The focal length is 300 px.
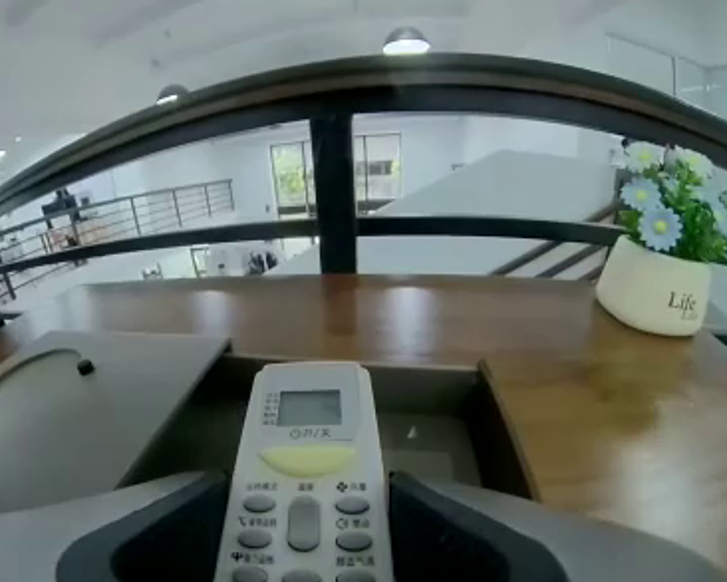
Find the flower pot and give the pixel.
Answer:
(660,285)

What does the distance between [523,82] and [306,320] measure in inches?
16.39

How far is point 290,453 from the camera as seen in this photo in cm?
8.8

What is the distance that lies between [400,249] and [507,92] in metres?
1.533

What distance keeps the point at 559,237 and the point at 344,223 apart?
1.102 ft

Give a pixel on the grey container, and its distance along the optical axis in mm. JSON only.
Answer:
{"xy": [447, 418], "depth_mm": 169}

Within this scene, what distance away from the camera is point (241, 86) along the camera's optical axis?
0.377 meters

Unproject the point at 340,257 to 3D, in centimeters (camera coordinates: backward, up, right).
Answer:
(-47.5, 5.4, -3.5)

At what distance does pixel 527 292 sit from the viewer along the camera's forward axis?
34.8 cm

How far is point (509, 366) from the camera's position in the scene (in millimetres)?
216

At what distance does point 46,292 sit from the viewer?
9.504ft

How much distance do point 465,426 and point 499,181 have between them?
6.299 ft

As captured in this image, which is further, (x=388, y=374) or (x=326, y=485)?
(x=388, y=374)

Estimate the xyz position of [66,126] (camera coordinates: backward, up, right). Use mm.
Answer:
(-2995, 2746, -4327)

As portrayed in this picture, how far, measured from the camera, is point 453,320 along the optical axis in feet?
0.925

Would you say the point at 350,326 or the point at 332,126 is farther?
the point at 332,126

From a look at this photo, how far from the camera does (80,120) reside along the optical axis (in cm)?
317.1

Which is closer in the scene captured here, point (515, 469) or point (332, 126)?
point (515, 469)

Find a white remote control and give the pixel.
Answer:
[300, 547]

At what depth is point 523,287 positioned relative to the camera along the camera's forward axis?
0.364 m
